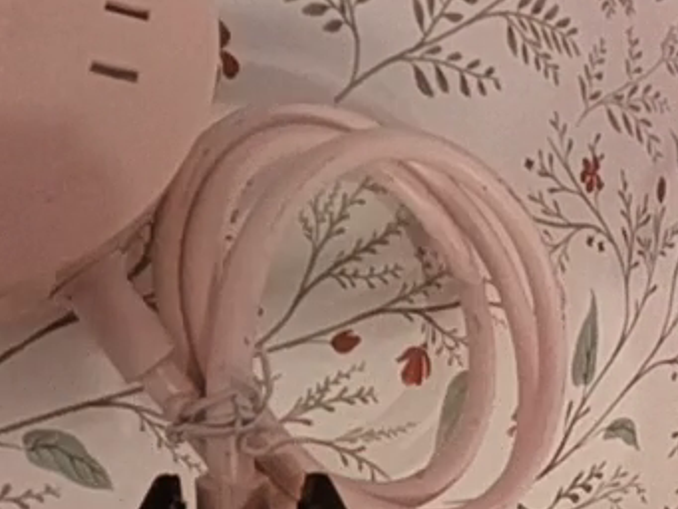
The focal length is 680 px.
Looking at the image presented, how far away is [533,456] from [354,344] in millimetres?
55

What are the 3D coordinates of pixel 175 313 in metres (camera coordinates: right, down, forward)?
(-0.026, 0.010, 0.105)

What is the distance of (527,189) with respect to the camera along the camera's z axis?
0.690ft

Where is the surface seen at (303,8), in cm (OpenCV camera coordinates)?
(-0.8, -6.3, 16.7)

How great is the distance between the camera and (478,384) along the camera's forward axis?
0.553 feet

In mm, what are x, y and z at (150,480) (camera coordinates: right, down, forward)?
(-43, 54, 150)

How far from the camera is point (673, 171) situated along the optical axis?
0.257m

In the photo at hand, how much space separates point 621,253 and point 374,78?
0.121m

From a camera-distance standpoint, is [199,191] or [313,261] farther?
[313,261]

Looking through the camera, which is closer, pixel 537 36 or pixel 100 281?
pixel 100 281

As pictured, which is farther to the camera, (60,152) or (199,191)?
(199,191)

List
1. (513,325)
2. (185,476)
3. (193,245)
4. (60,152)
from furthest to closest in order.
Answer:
(513,325)
(185,476)
(193,245)
(60,152)

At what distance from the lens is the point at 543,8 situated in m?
0.216

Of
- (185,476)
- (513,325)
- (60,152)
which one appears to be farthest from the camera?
(513,325)

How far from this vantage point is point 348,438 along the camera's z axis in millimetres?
178

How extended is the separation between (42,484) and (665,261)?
0.233m

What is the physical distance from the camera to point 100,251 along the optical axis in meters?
0.092

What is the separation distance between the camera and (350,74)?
175 millimetres

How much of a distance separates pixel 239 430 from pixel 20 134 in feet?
0.174

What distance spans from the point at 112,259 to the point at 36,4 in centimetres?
4.2

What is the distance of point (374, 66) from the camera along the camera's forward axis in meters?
0.179

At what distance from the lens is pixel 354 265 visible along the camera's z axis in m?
0.177

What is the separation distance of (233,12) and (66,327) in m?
0.085
